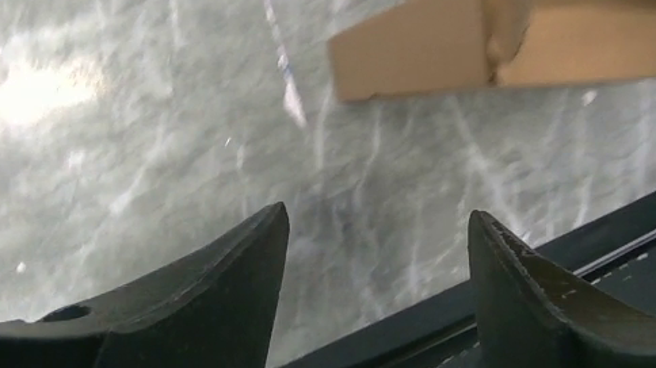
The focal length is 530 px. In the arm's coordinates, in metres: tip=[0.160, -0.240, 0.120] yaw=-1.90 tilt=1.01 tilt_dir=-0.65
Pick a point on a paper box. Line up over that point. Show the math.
Paper box: pixel (443, 50)
Spot straight below the gripper: (284, 204)
Error right in the image ≈ 0.018 m
Error up in the image ≈ 0.049 m
Image right, in the arm's axes = (cos(yaw), sin(yaw)) = (cos(-1.90), sin(-1.90)) = (-0.323, -0.946)
Image up, in the arm's axes = (-sin(yaw), cos(yaw)) = (0.946, -0.323)
Move = error right · image right + error up · image up = 0.018 · (-0.323, -0.946) + 0.049 · (0.946, -0.323) = (0.041, -0.033) m
Goal = tip + move = (0.160, -0.240) + (0.041, -0.033) = (0.201, -0.273) m
Distance to move = √(0.041² + (-0.033)²) = 0.053 m
Lined up already (within 0.02 m)? 0.053 ≥ 0.02, so no
